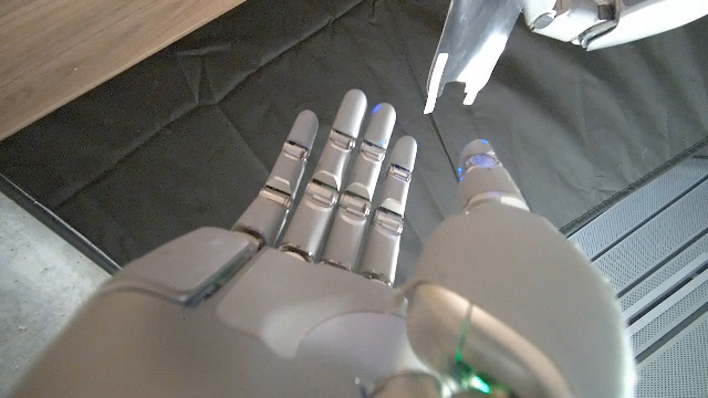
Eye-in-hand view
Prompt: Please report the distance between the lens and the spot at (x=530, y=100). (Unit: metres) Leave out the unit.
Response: 0.61

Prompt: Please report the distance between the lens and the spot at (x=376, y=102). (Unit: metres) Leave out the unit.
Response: 0.52

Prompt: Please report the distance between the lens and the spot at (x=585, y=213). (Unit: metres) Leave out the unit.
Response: 0.73

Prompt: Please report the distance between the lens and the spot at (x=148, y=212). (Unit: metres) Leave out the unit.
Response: 0.49

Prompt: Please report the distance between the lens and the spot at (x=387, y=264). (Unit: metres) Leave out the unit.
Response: 0.11

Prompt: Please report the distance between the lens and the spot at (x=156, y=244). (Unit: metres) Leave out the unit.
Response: 0.51

